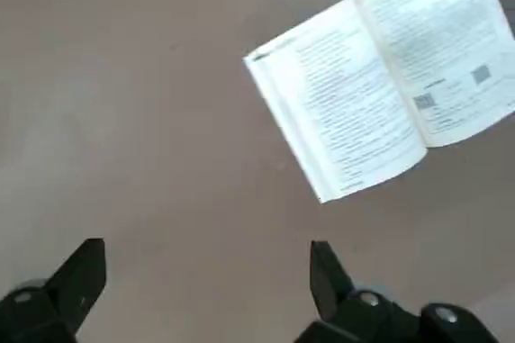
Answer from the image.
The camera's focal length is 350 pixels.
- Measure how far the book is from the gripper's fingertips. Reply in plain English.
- About 41.1 cm.
